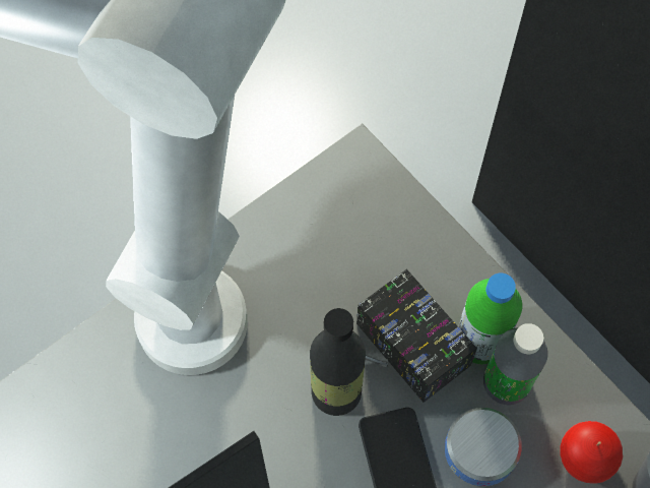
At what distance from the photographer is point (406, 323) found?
1.258 metres

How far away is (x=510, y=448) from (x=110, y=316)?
50.5 centimetres

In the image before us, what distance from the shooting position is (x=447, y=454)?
48.74 inches

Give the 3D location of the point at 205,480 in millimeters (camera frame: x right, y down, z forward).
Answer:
(-94, 186, 852)

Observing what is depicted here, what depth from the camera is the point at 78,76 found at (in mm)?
2230

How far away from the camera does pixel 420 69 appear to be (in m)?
2.238

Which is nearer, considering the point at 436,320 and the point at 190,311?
the point at 190,311

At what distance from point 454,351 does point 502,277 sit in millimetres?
124

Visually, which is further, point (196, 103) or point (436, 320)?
point (436, 320)

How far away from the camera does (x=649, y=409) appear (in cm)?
193.4

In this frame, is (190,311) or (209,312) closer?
(190,311)

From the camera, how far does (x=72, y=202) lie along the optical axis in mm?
2108

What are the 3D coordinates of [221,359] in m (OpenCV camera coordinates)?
(-0.122, 0.136, 1.281)

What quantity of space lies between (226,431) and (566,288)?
3.042ft

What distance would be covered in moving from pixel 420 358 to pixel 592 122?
54.5 cm

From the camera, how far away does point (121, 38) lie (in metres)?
0.666

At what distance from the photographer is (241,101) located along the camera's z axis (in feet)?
7.236
